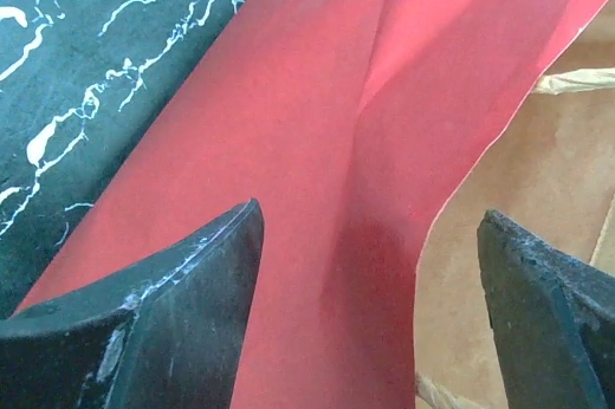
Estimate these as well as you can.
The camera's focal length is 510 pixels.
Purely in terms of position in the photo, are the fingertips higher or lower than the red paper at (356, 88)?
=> lower
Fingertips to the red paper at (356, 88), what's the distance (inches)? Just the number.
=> 2.6
